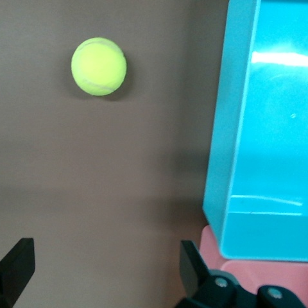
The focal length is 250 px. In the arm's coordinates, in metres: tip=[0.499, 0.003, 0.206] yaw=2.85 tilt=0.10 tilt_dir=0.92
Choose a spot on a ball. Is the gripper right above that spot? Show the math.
Ball: pixel (99, 67)
Spot straight below the gripper: (121, 164)
Gap right in the picture ≈ -0.022 m
Gap up in the picture ≈ 0.132 m
Picture right, in the arm's axes = (cos(yaw), sin(yaw)) = (cos(2.85), sin(2.85)) = (-0.958, 0.287)
Picture up, in the arm's axes = (-sin(yaw), cos(yaw)) = (-0.287, -0.958)
Move = gap right × picture right + gap up × picture up = -0.022 × (-0.958, 0.287) + 0.132 × (-0.287, -0.958) = (-0.017, -0.133) m
Target = tip + move = (0.499, 0.003) + (-0.017, -0.133) = (0.482, -0.130) m
Distance to move = √((-0.017)² + (-0.133)²) = 0.134 m
Lined up (within 0.02 m)? 0.134 ≥ 0.02, so no
